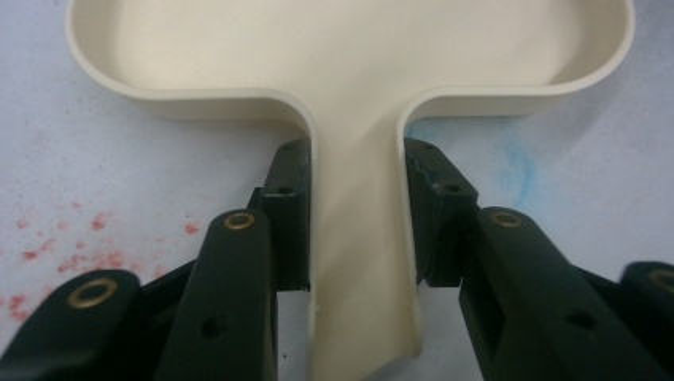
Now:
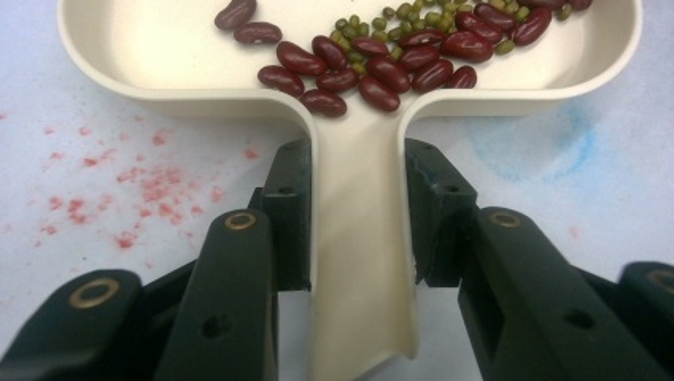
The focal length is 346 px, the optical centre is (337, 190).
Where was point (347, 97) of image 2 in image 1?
moved
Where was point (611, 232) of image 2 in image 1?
hidden
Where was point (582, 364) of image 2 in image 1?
on the gripper
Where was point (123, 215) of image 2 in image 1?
hidden
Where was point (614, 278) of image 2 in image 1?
hidden
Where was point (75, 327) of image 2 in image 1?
on the gripper
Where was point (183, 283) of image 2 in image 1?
on the gripper
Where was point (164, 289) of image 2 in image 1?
on the gripper
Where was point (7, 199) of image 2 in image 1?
out of view
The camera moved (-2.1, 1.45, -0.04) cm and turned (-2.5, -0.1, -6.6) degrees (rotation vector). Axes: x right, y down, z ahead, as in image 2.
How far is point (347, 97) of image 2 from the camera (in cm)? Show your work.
Same point in image 1: it moved, so can't triangulate
Depth ≈ 10.8 cm
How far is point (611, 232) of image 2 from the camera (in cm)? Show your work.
Same point in image 1: hidden, so can't triangulate
Depth ≈ 11.6 cm
